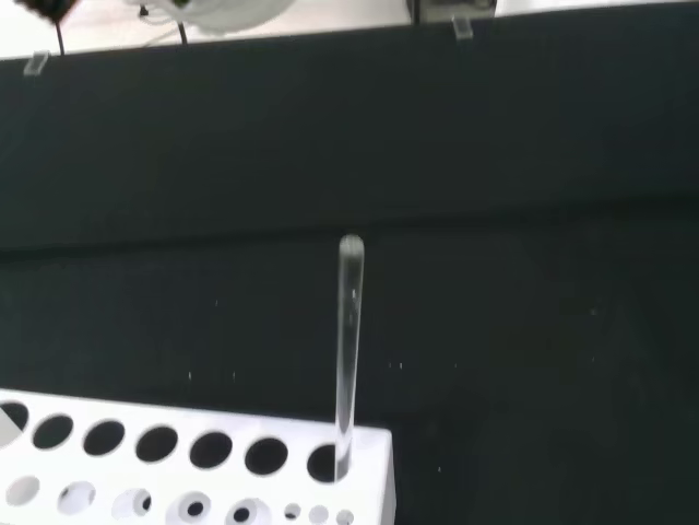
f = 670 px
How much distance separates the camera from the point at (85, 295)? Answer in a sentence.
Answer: The range from the camera to the point at (85, 295) is 530 millimetres.
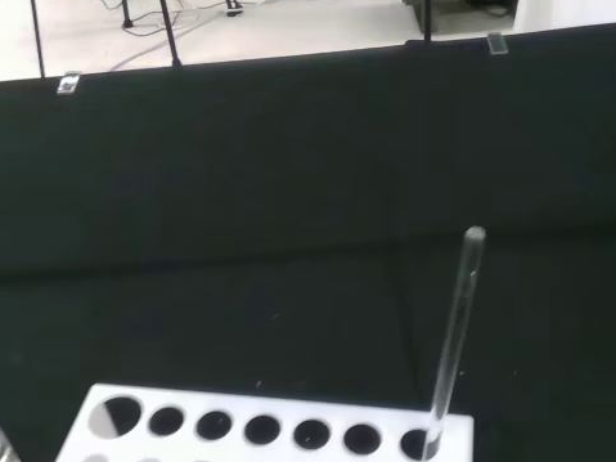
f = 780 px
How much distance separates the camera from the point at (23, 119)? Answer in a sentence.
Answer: The range from the camera to the point at (23, 119) is 876 millimetres.
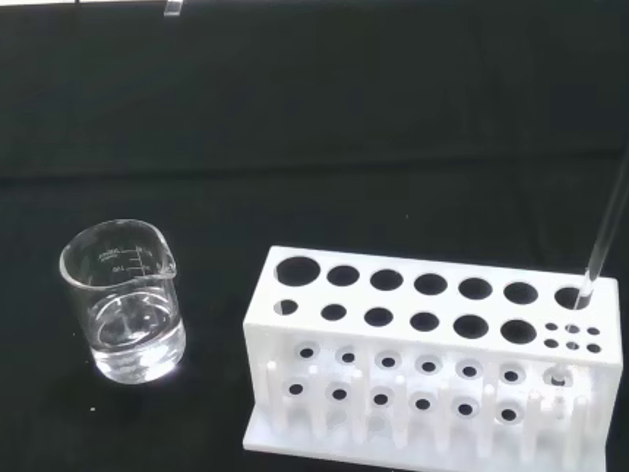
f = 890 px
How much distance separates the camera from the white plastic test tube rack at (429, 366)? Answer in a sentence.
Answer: The range from the camera to the white plastic test tube rack at (429, 366) is 548 millimetres.
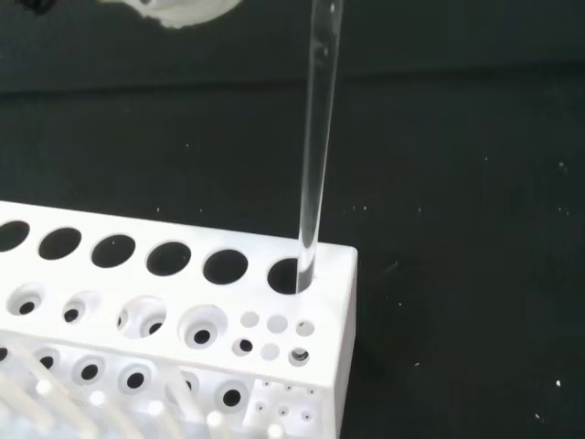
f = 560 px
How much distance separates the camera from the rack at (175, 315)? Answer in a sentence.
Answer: The range from the camera to the rack at (175, 315) is 246 millimetres.
